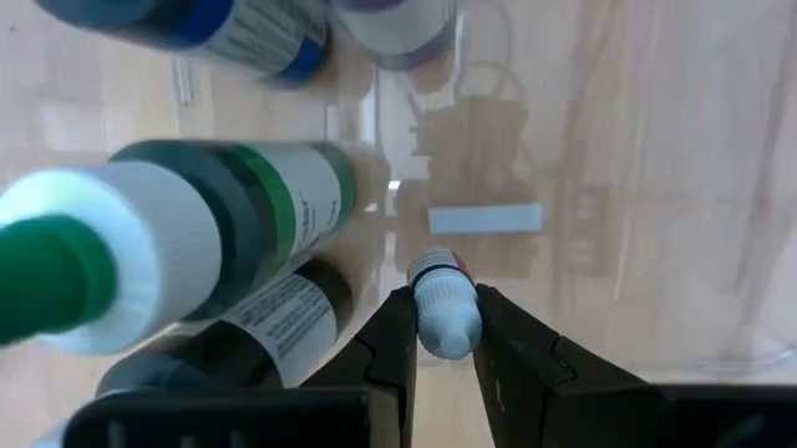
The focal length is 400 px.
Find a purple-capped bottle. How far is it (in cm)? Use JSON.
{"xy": [402, 30], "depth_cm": 12.0}
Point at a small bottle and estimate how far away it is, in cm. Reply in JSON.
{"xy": [438, 278], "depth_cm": 10.0}
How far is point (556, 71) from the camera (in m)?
0.123
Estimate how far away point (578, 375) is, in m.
0.060
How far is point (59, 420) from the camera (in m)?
0.173
